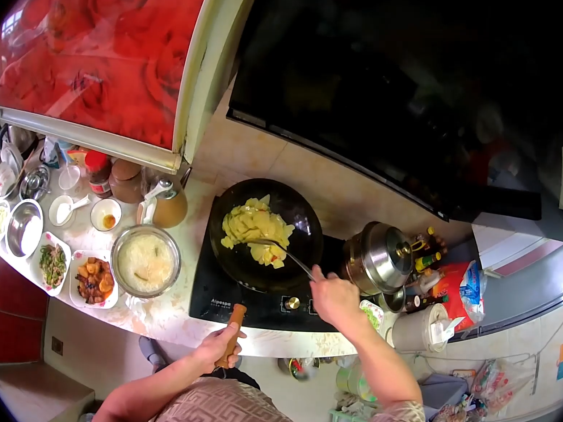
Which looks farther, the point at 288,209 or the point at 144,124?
the point at 288,209

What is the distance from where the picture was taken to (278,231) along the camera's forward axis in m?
0.674

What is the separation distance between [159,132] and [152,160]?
0.156ft

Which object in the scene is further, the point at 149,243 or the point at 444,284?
the point at 444,284

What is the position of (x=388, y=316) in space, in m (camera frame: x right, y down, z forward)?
(0.446, 0.443, 0.782)

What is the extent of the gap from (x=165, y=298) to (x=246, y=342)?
271 mm

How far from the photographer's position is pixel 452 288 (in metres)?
0.652

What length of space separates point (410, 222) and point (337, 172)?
0.466 m

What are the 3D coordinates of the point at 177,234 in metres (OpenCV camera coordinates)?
(-0.327, 0.074, 0.642)

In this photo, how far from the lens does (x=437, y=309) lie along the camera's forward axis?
0.642 meters

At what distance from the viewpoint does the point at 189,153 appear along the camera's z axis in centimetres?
21.3

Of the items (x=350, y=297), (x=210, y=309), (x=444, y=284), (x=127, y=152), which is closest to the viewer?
(x=127, y=152)

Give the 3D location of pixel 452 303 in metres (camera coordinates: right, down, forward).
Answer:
(0.676, 0.369, 0.630)

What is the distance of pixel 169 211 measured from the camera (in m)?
0.598

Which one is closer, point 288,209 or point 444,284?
point 288,209

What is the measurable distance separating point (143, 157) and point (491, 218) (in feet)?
2.832

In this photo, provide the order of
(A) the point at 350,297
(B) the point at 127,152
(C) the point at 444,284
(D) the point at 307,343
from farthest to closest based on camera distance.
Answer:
(C) the point at 444,284, (D) the point at 307,343, (A) the point at 350,297, (B) the point at 127,152

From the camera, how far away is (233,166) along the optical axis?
2.314 feet

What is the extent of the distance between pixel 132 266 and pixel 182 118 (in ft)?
1.752

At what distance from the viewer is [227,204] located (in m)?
0.625

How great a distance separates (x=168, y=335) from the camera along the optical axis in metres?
0.491

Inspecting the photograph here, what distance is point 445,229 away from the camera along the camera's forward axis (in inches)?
34.53

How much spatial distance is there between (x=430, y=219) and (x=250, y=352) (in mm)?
898
